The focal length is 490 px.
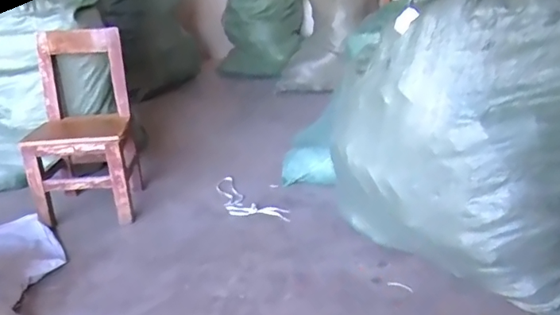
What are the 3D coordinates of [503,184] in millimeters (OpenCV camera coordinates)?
(529, 63, 1156)

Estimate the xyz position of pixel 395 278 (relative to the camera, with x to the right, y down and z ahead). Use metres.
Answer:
(0.357, 0.371, 1.502)

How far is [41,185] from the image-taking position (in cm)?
161.3

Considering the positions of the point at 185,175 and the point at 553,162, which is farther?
the point at 185,175

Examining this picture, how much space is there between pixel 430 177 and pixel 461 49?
12.58 inches

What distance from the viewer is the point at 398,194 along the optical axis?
4.252 feet

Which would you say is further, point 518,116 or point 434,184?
point 434,184

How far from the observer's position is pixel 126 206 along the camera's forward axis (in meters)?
1.673

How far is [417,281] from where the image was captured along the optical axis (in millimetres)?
1456

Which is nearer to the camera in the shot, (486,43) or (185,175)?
(486,43)

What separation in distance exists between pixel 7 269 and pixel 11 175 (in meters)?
0.707

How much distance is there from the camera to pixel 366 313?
1.198 m

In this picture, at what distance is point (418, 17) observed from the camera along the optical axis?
115.8cm

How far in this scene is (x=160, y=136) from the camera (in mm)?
2551

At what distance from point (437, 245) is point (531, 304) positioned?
26.2cm

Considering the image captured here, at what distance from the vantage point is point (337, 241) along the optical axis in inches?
62.91

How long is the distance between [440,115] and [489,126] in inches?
4.38

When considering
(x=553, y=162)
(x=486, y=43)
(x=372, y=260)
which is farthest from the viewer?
(x=372, y=260)

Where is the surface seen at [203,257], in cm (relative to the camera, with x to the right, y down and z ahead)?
(-23.0, 30.1, 147.6)

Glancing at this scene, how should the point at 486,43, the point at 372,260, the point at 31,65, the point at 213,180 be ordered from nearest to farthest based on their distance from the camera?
the point at 486,43
the point at 372,260
the point at 31,65
the point at 213,180

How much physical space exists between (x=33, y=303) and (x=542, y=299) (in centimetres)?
130.7

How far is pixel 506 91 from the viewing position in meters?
1.098

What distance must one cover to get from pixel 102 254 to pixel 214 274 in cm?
39.0
